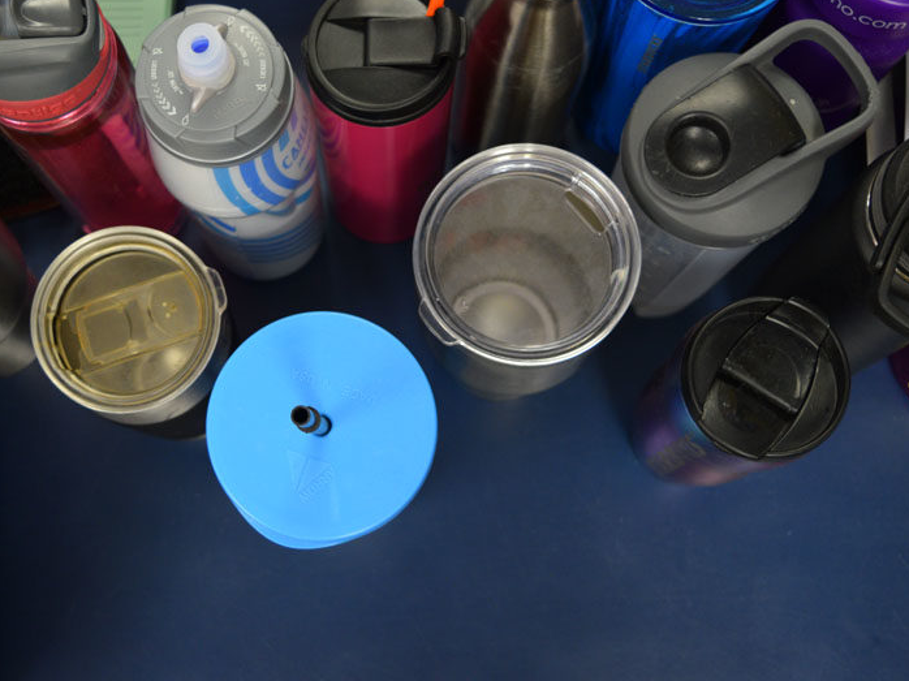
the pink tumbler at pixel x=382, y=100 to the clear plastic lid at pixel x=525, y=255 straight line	139 mm
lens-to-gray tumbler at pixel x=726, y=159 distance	513 mm
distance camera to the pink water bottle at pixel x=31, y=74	498 mm
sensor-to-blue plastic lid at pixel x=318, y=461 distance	527 mm
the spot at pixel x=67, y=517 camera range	615 mm
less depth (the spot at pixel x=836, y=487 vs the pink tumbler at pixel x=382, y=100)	The pink tumbler at pixel x=382, y=100
